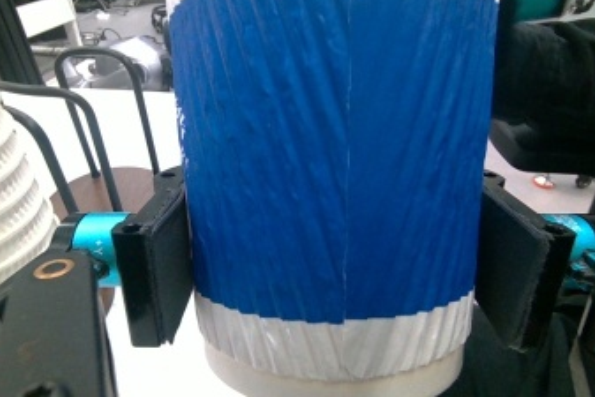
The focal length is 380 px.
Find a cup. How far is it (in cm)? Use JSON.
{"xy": [334, 170], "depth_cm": 6.1}
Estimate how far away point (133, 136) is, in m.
0.446
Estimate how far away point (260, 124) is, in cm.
6.3
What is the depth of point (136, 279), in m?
0.073
